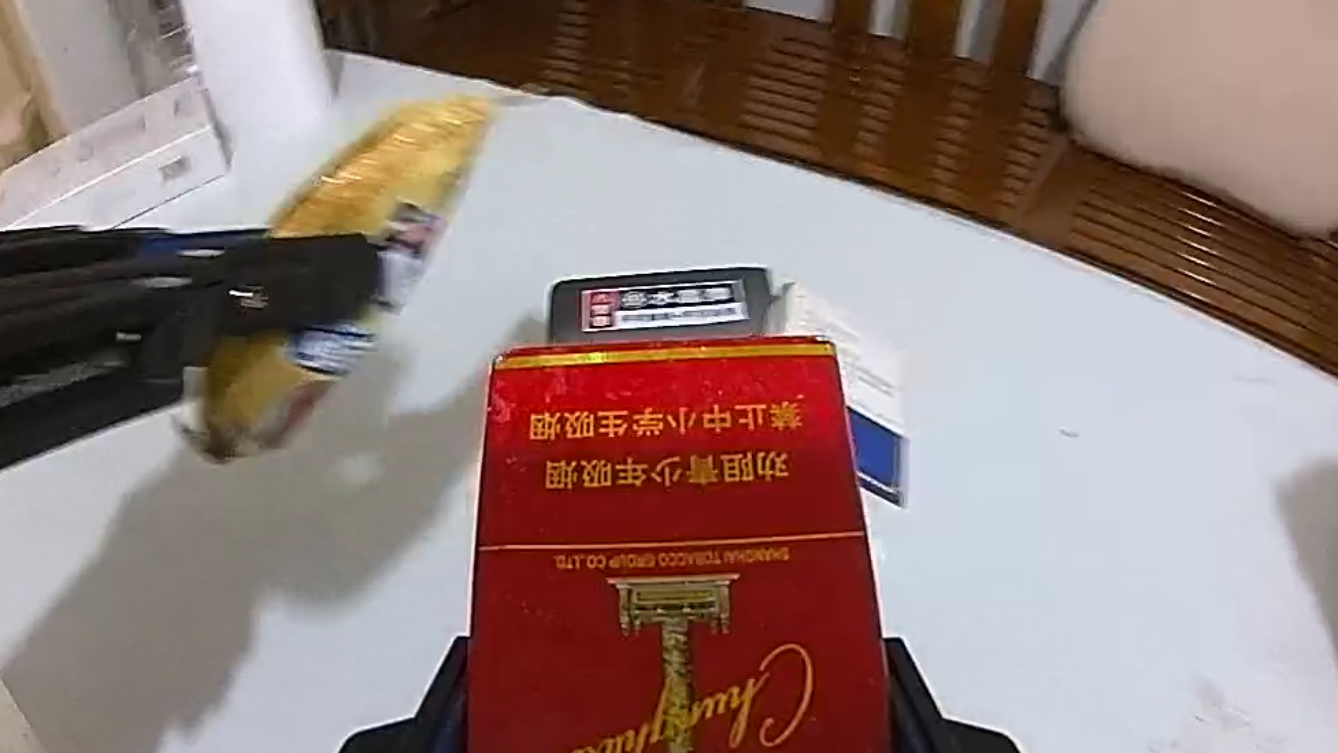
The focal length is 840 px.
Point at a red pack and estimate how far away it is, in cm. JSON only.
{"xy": [681, 712], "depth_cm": 10.0}
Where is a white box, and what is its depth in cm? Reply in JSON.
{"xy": [155, 151], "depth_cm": 46.0}
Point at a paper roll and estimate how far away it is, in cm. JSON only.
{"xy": [255, 26], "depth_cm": 46.6}
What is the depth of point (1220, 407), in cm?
35.0
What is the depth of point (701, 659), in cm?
10.3
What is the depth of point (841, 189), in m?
0.46
